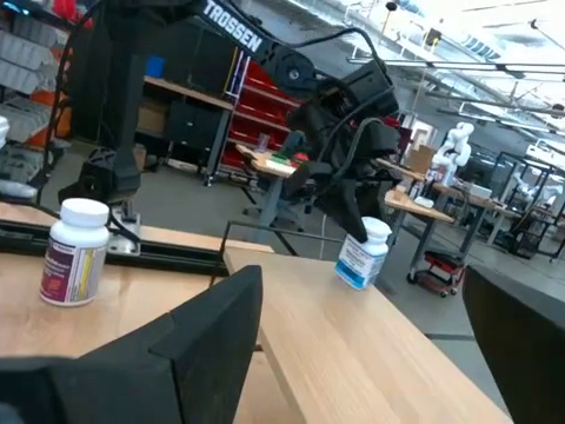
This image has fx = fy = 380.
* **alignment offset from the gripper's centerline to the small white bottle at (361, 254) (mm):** 34 to the right, 155 down
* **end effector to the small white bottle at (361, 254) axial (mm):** 324
